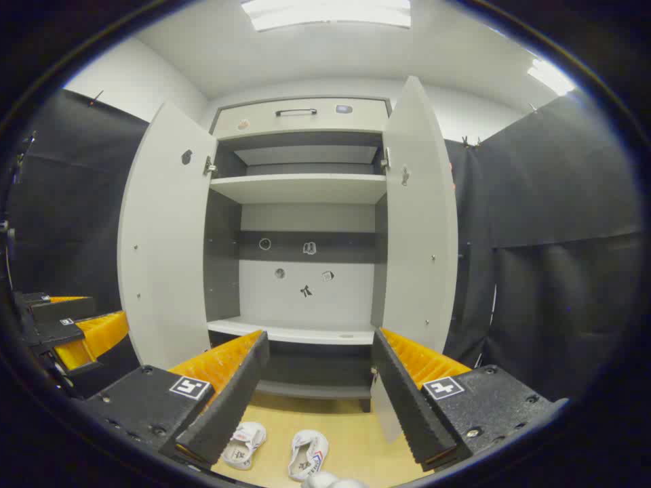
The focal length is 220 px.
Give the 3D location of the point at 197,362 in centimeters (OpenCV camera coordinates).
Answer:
(-6.9, 7.3, 8.6)

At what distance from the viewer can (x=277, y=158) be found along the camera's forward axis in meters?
0.715

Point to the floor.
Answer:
(356, 440)

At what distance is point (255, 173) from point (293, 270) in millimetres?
451

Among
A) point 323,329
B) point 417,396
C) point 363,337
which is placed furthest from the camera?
point 323,329

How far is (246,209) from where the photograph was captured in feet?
2.566

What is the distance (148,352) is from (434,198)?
22.64 inches

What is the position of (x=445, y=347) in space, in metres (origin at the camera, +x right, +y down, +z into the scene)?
(0.652, 0.622, 0.914)

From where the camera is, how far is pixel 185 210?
0.420 metres

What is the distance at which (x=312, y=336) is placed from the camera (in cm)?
49.5

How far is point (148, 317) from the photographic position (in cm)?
28.3

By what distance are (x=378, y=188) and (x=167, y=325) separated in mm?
647

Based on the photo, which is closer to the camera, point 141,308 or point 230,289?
point 141,308

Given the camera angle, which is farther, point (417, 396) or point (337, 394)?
point (337, 394)

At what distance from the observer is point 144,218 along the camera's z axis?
290 mm

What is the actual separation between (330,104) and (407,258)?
0.535 m

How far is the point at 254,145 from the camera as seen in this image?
1.941 ft

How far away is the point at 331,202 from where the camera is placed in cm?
75.9
